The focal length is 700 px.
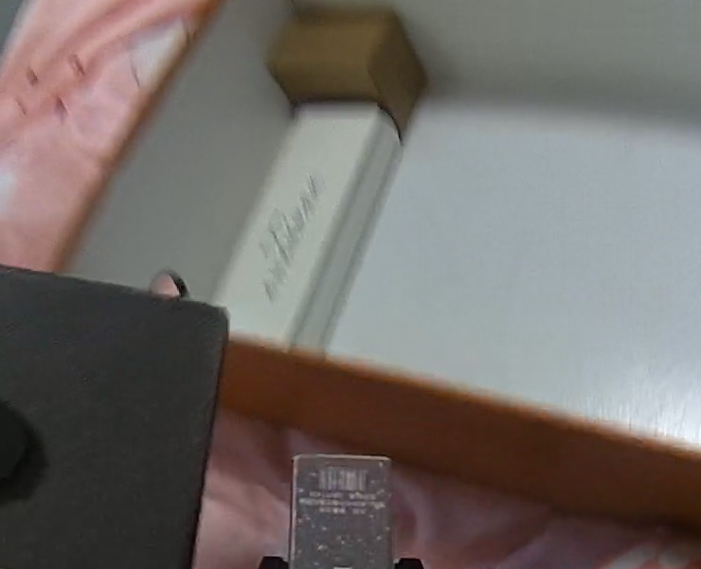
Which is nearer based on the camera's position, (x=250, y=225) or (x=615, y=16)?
(x=615, y=16)

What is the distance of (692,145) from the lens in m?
0.309

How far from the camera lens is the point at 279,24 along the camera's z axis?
1.215ft

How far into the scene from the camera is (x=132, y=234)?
0.999 ft

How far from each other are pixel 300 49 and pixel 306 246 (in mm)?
111

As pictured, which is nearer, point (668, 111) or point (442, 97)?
point (668, 111)

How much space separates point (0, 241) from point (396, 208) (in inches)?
8.63

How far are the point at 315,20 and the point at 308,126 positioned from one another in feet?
0.198

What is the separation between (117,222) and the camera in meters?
0.296

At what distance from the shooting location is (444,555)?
26.6 cm

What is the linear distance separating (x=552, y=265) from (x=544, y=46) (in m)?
0.118

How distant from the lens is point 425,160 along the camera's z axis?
36.6 cm

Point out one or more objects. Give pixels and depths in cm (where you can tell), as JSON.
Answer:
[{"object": "small brown box", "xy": [347, 51], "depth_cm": 34.8}, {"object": "long white box", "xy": [309, 226], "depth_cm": 34.0}, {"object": "open orange box", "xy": [451, 425]}]

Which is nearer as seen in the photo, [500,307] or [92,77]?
[500,307]

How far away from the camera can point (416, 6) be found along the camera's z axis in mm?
349

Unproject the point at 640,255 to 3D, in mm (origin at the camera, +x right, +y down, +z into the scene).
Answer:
(128, -16, 296)

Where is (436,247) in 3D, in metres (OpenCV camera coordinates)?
(0.041, -0.018, 0.339)

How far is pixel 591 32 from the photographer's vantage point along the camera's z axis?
0.317 metres
